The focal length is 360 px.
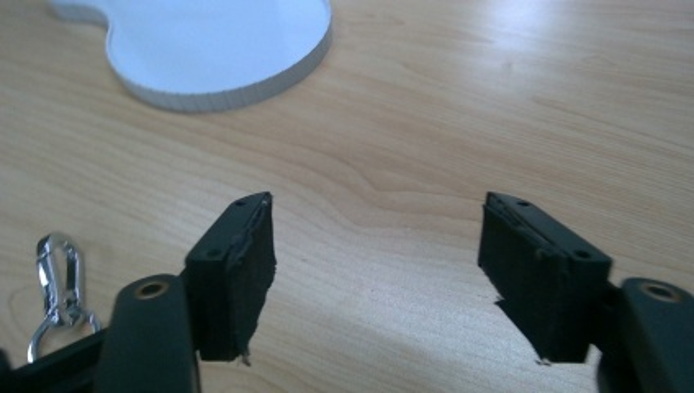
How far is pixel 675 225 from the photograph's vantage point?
0.184 meters

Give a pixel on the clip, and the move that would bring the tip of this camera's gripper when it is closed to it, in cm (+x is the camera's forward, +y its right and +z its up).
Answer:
(56, 284), offset (5.1, -14.3, -3.4)

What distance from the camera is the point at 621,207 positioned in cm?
19.1

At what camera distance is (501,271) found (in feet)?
0.286

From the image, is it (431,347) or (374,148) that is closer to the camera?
(431,347)

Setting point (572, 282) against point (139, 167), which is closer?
point (572, 282)

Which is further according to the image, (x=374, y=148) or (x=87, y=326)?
(x=374, y=148)

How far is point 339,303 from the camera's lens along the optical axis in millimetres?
167

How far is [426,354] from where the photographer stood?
0.154m

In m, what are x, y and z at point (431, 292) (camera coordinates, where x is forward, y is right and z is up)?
(0.169, 0.040, -0.046)

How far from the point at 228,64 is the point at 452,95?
0.506 feet

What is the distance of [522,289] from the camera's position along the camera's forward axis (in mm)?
79

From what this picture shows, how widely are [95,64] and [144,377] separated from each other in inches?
11.87

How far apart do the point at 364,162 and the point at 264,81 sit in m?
0.089

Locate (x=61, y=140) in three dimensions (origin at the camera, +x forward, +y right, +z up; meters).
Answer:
(0.227, -0.184, 0.036)

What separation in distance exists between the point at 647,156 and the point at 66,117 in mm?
370

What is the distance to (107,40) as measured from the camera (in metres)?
0.264

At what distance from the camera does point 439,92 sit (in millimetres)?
242
